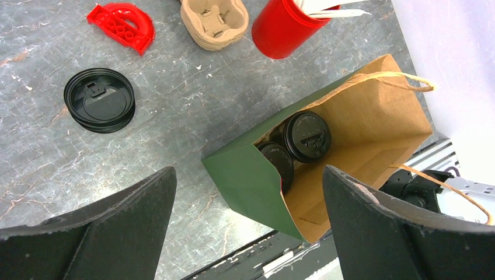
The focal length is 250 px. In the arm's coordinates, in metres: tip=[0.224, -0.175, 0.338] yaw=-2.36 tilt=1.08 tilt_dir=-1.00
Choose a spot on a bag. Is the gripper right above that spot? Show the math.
Bag: at (368, 107)
Spot straight below the gripper: (185, 178)
Offset right in the picture: about 0.222 m
Offset up in the picture: about 0.093 m
Picture right, in the arm's axes = (cos(yaw), sin(yaw)) = (cos(-2.36), sin(-2.36)) = (-0.710, -0.704)
Picture up, in the arm's axes = (-sin(yaw), cos(yaw)) = (0.704, -0.710)
Move = offset right * picture right + offset up * picture up = 0.222 * (-0.710, -0.704) + 0.093 * (0.704, -0.710) = (-0.092, -0.222) m
New position = tip + move = (0.224, -0.175) + (-0.092, -0.222) = (0.132, -0.397) m
Distance to move = sqrt((-0.092)^2 + (-0.222)^2) = 0.240 m
Lined up (within 0.02 m)? 0.240 >= 0.02, so no
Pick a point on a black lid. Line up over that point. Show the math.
Black lid: at (98, 91)
Spot straight below the gripper: (185, 178)
Offset right in the picture: about -0.138 m
Offset up in the picture: about 0.131 m
Picture right, in the arm's axes = (cos(yaw), sin(yaw)) = (cos(-2.36), sin(-2.36)) = (-0.710, -0.704)
Picture up, in the arm's axes = (-sin(yaw), cos(yaw)) = (0.704, -0.710)
Move = offset right * picture right + offset up * picture up = -0.138 * (-0.710, -0.704) + 0.131 * (0.704, -0.710) = (0.190, 0.004) m
New position = tip + move = (0.224, -0.175) + (0.190, 0.004) = (0.414, -0.171) m
Distance to move = sqrt(0.190^2 + 0.004^2) = 0.190 m
Lined up already (within 0.02 m)? 0.190 >= 0.02, so no
